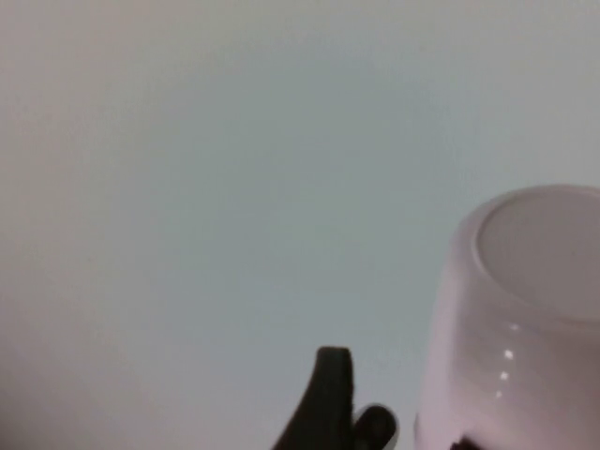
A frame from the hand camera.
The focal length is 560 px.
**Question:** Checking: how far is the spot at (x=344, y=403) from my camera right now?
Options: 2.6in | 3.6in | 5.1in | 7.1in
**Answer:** 3.6in

